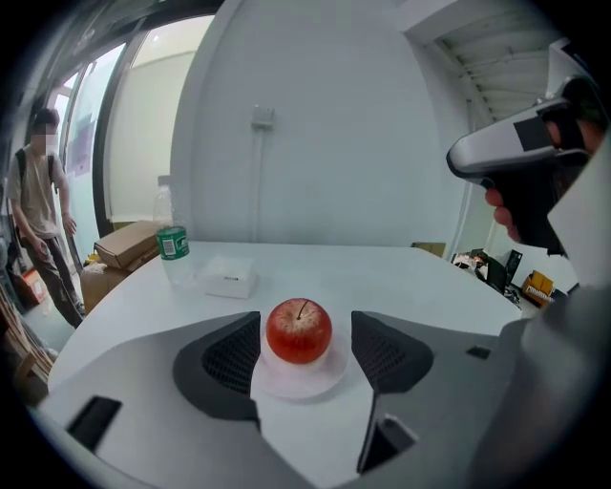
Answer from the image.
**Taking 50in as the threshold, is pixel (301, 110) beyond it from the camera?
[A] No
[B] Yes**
[A]

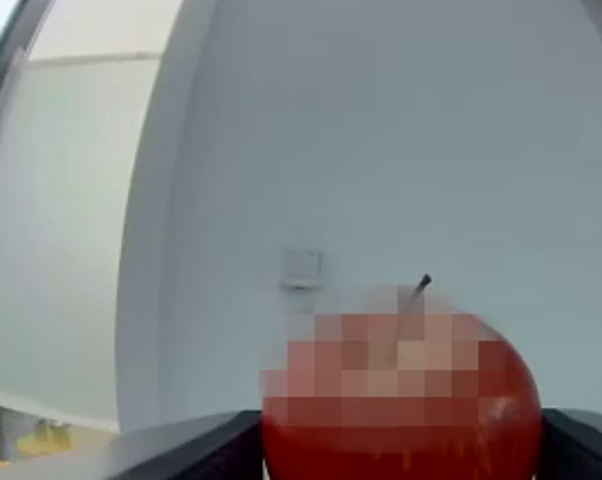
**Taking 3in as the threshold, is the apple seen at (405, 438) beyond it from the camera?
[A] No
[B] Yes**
[A]

